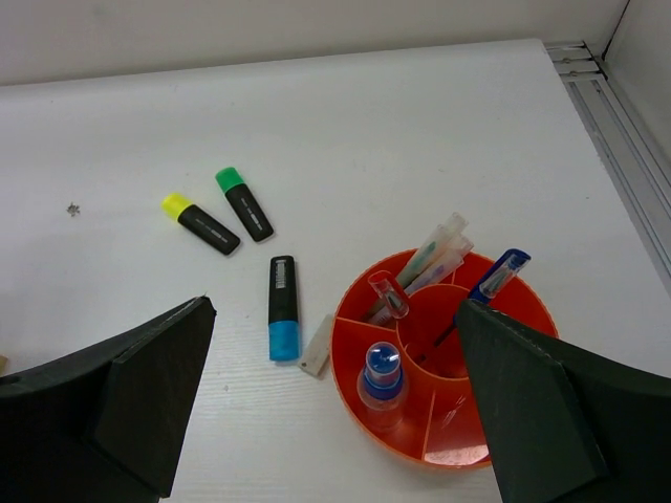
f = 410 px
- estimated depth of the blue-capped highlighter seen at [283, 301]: 38.2 centimetres
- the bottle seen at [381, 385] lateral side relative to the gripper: right
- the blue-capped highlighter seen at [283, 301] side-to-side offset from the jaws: 4.6 centimetres left
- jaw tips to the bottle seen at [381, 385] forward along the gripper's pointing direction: 1.3 centimetres
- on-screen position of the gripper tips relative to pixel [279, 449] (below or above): above
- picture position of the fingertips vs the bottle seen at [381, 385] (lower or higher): higher
